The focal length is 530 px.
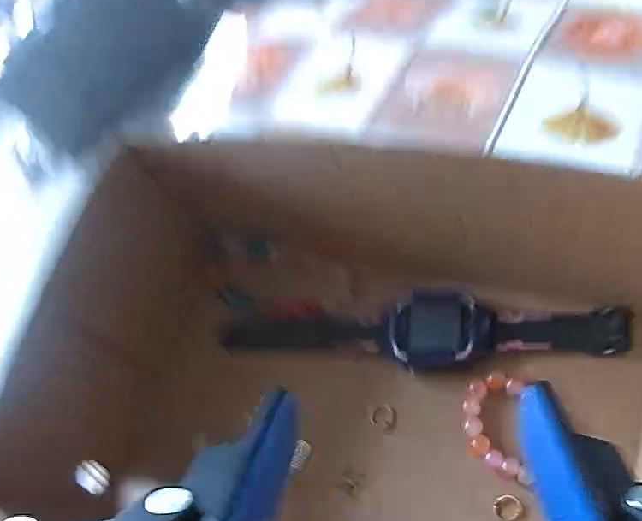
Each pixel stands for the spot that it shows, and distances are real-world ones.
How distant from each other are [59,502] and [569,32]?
492 mm

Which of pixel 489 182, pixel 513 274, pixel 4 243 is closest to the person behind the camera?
pixel 489 182

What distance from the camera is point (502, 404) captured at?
0.25m

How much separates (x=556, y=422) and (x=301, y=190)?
0.20 meters

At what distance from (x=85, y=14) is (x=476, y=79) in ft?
3.96

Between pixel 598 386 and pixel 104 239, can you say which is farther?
pixel 104 239

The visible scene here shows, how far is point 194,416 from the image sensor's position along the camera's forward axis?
1.068 ft

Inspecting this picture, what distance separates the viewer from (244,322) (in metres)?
0.34

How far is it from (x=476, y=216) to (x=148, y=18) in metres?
1.36

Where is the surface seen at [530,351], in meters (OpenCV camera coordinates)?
(0.109, 0.048, 0.257)

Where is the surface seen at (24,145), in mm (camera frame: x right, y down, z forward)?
(-1016, -379, 1547)

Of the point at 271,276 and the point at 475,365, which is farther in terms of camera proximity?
the point at 271,276

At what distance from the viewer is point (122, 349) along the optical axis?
32.6cm

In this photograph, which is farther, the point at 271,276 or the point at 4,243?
the point at 4,243

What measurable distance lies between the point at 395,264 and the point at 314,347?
6.9 centimetres

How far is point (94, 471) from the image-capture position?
0.30 m

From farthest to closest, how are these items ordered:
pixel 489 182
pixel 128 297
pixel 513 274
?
pixel 128 297
pixel 513 274
pixel 489 182

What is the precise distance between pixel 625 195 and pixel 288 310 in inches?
8.30

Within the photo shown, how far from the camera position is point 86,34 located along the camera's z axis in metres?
1.21

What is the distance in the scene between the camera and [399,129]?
369mm

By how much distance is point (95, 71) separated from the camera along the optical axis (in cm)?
129.7

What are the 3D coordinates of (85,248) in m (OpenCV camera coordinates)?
(-0.140, -0.007, 0.288)

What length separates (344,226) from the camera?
288 millimetres
